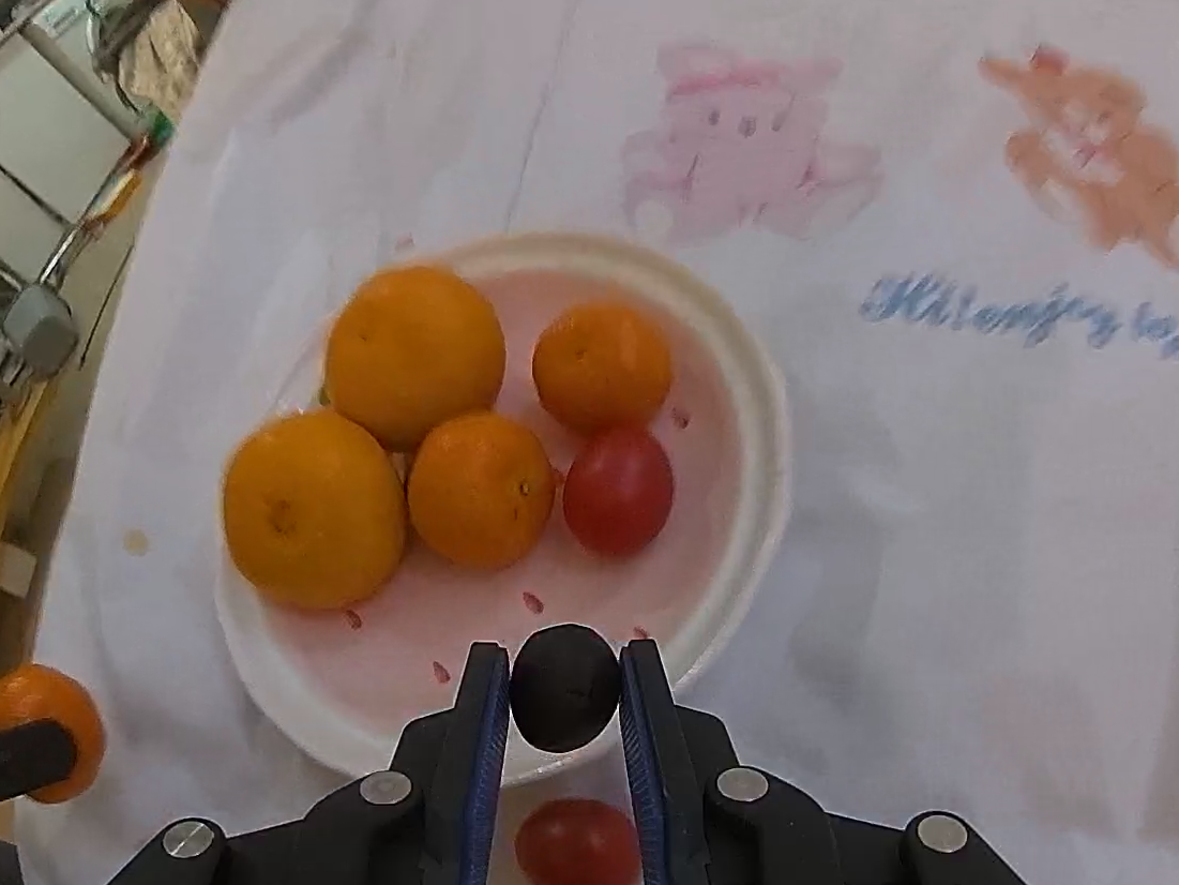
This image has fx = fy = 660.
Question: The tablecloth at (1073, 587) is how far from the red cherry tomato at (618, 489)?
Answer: 13.4 cm

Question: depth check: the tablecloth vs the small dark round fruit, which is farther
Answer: the tablecloth

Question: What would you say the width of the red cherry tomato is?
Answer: 3.2 cm

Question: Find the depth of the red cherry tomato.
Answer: 18.0 cm

